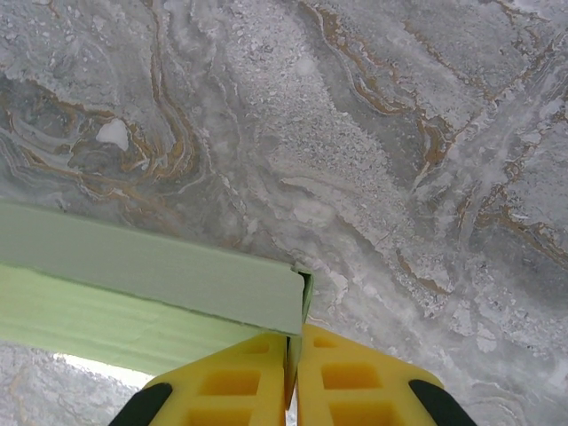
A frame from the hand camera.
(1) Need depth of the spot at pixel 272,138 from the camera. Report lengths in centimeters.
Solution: 21.5
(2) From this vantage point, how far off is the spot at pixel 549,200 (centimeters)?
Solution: 20.8
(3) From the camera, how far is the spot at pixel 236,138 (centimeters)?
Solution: 21.5
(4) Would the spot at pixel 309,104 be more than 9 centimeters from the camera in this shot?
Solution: Yes.
